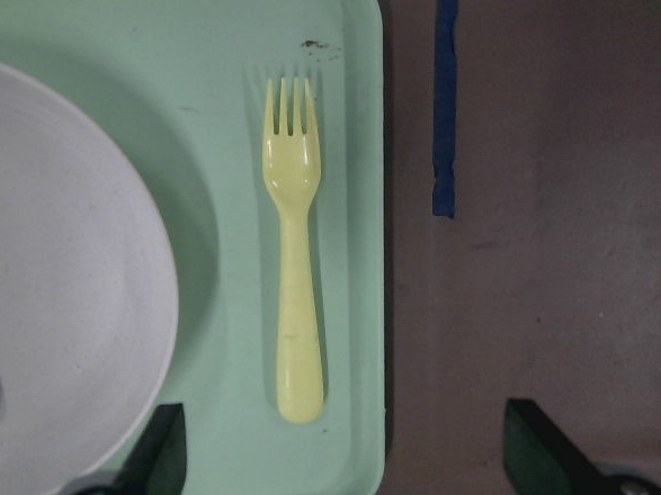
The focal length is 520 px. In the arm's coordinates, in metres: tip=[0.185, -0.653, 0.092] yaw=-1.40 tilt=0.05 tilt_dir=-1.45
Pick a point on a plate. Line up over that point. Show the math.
Plate: at (52, 270)
Where the gripper would land: (321, 331)
Gap right in the image ~ -0.120 m
Gap up in the image ~ 0.033 m
Image right, in the arm's axes = (cos(yaw), sin(yaw)) = (cos(-1.40), sin(-1.40)) = (0.170, -0.985)
Image up, in the arm's axes = (-sin(yaw), cos(yaw)) = (0.985, 0.170)
Move = gap right * image right + gap up * image up = -0.120 * (0.170, -0.985) + 0.033 * (0.985, 0.170) = (0.012, 0.124) m
New position = tip + move = (0.185, -0.653) + (0.012, 0.124) = (0.197, -0.529) m
Length of the move = sqrt(0.012**2 + 0.124**2) = 0.125 m
Lined up to begin with (within 0.02 m)? 0.125 >= 0.02, so no
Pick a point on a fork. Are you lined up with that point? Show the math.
Fork: at (295, 281)
Where the gripper would land: (321, 331)
Gap right in the image ~ -0.012 m
Gap up in the image ~ 0.024 m
Image right, in the arm's axes = (cos(yaw), sin(yaw)) = (cos(-1.40), sin(-1.40)) = (0.170, -0.985)
Image up, in the arm's axes = (-sin(yaw), cos(yaw)) = (0.985, 0.170)
Move = gap right * image right + gap up * image up = -0.012 * (0.170, -0.985) + 0.024 * (0.985, 0.170) = (0.022, 0.016) m
New position = tip + move = (0.185, -0.653) + (0.022, 0.016) = (0.207, -0.637) m
Length of the move = sqrt(0.022**2 + 0.016**2) = 0.027 m
Lined up (within 0.02 m)? 0.027 >= 0.02, so no
